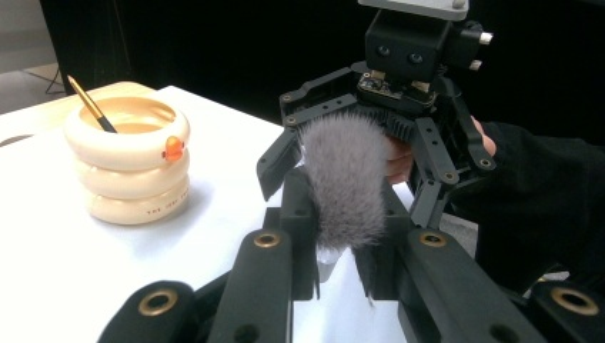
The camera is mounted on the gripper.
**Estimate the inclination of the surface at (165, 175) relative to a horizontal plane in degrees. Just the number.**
85

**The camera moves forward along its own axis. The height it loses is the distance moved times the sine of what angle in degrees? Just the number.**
34

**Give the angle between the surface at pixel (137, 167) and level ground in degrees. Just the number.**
77

